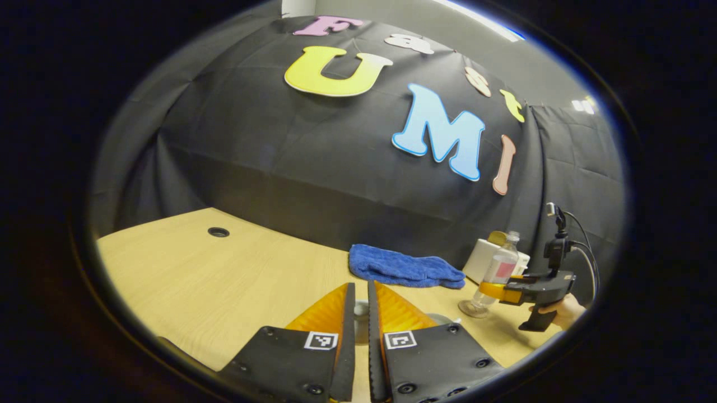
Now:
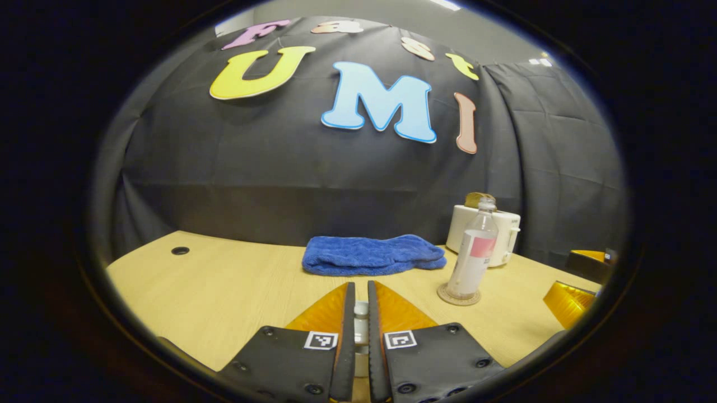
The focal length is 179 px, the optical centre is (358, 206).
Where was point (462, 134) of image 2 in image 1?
[499, 176]
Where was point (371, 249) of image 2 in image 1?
[408, 264]
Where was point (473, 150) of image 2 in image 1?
[504, 192]
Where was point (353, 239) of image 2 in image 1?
[390, 252]
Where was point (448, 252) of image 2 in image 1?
[466, 277]
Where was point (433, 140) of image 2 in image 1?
[477, 178]
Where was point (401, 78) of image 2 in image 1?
[462, 113]
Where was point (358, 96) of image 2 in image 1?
[426, 124]
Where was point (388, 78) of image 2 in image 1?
[452, 110]
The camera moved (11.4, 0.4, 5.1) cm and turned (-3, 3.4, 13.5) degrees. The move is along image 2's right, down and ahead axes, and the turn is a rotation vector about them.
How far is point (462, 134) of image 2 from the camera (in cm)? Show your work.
Match in image 1: (499, 176)
Lens distortion: too large to triangulate
Depth ≈ 56.0 cm
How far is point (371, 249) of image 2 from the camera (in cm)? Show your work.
Match in image 1: (408, 264)
Lens distortion: too large to triangulate
Depth ≈ 43.3 cm
